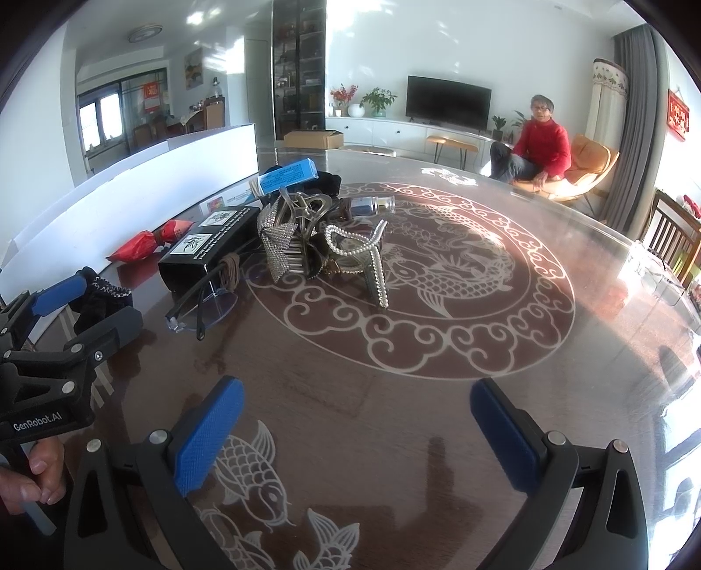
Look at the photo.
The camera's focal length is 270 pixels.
What is the distance between the table at pixel (x=482, y=350) and the spot at (x=174, y=103), measured point to point?

617.2 centimeters

The table at pixel (x=482, y=350) and the spot at (x=167, y=234): which of them is farther from the lens?

the spot at (x=167, y=234)

Find the depth of the spot at (x=404, y=76).

212.3 centimeters

How far does the spot at (x=550, y=236) lie from the point of view of this shot?

29.7 centimeters

Give me the range from the camera to the spot at (x=198, y=442).

6.6 centimeters

What's the depth to the spot at (x=544, y=265)?

24.2 centimeters

